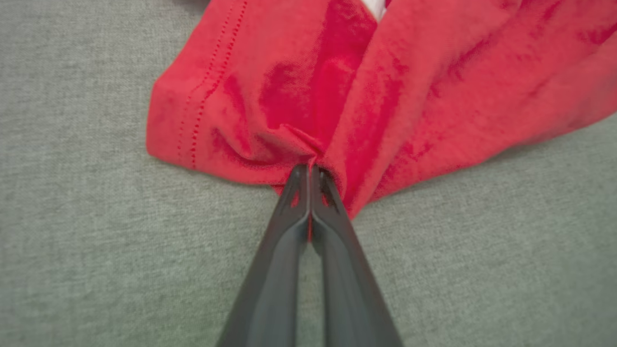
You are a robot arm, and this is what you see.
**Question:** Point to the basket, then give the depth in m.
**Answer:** basket not found

**Question:** Say the depth of the point at (x=160, y=184). I need it in m. Leave out the unit.
**Answer:** 0.099

**Question:** What's the distance from my viewpoint to the point at (x=50, y=304)? I need it in m. Leave out the unit.
**Answer:** 0.081

**Question:** Point to the red fabric, then give the depth in m.
**Answer:** (x=391, y=77), 0.101 m

